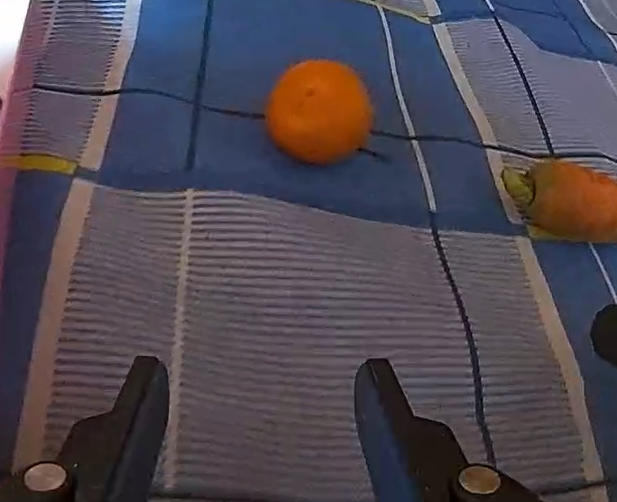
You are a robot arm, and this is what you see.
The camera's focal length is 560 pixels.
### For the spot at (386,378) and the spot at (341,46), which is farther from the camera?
The spot at (341,46)

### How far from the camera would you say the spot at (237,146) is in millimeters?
209mm

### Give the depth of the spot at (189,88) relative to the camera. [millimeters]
222mm

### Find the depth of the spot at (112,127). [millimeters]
201mm

